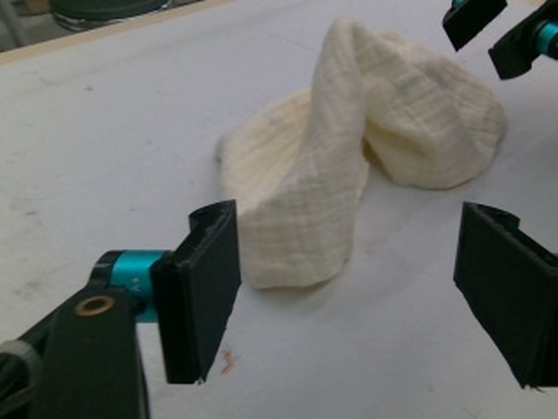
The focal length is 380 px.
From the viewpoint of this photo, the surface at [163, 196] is 23.9 cm away.
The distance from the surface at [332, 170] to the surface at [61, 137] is 21.3 cm.
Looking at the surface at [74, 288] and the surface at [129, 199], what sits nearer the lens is the surface at [74, 288].
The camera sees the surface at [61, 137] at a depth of 28.5 cm.
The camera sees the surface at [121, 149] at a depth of 27.3 cm.
